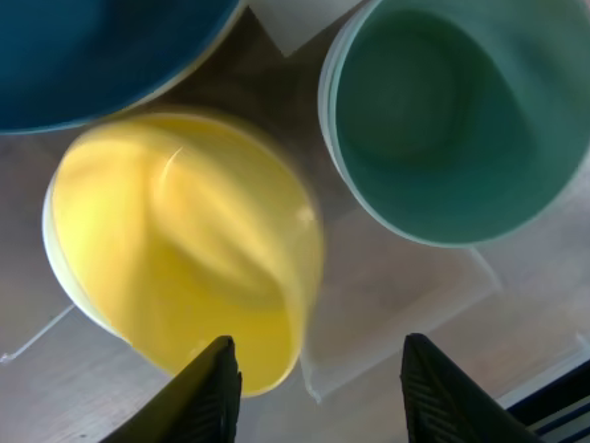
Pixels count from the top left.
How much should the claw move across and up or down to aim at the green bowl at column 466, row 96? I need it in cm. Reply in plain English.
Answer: You'd go 6.4 centimetres to the right and 3.1 centimetres up.
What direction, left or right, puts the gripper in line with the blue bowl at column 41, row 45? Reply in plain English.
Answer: Hmm, left.
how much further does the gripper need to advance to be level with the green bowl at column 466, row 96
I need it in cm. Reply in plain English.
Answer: 12.5 centimetres in the pointing direction.
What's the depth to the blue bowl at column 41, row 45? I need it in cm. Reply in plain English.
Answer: I'd estimate 19.1 centimetres.
